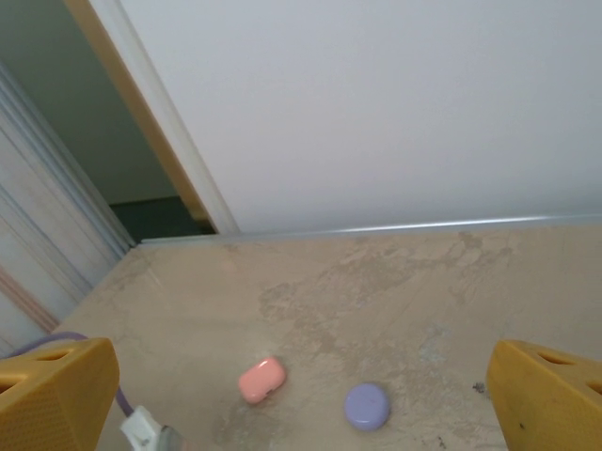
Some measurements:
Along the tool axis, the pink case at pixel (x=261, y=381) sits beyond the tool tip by 25.7 centimeters.
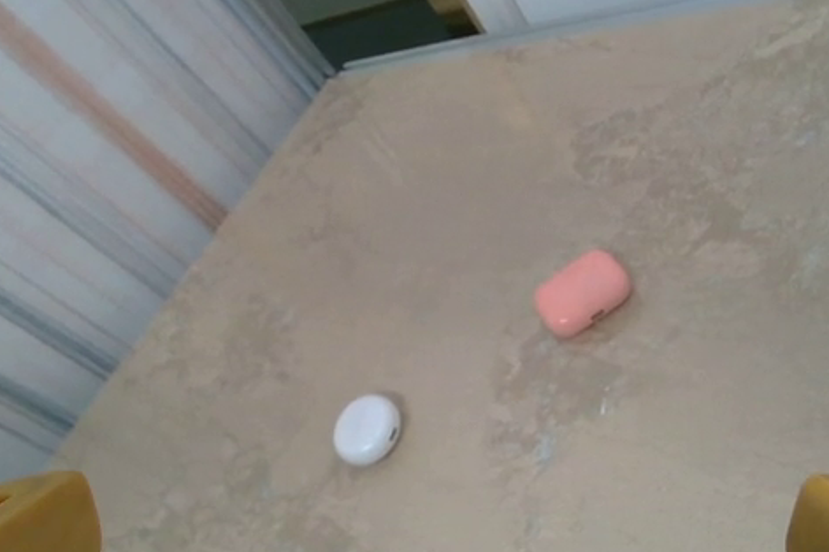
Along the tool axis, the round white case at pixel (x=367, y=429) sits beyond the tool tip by 29.2 centimeters.
